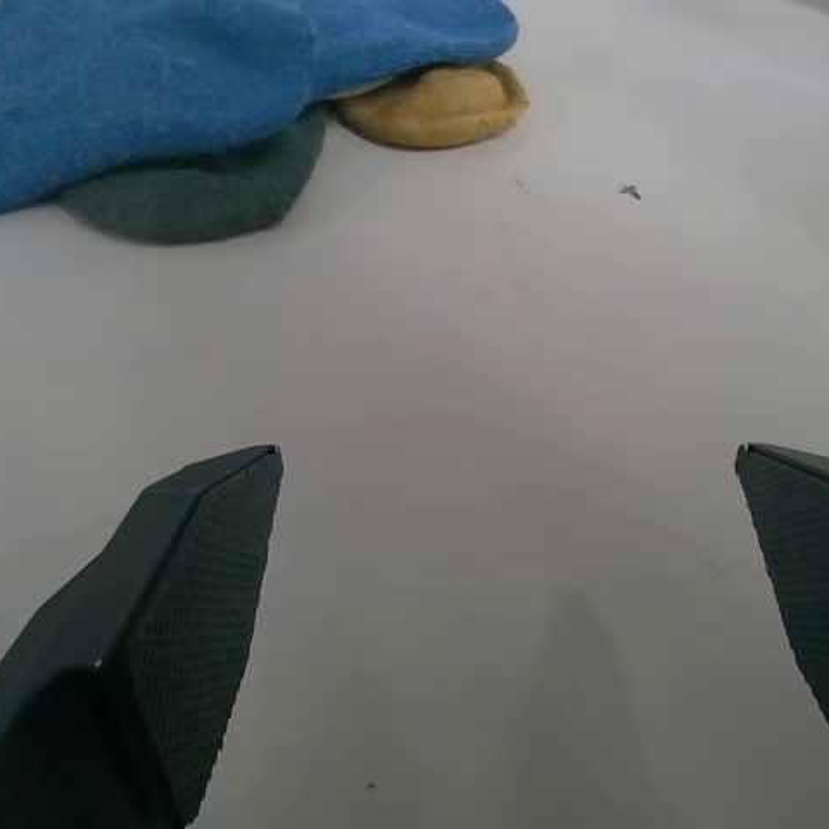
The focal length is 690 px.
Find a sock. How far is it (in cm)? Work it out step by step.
Pixel: (230, 194)
Opposite edges: (101, 227), (316, 158)
Span in pixels = sqrt((316 - 101)^2 + (227 - 158)^2) = 226 px
Real span ≈ 6.3 cm
Depth = focal length * real span / span in pixels = 690 * 6.3 / 226 = 19.2 cm
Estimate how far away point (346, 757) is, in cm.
9.4
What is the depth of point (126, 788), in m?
0.061
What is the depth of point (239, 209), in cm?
18.0
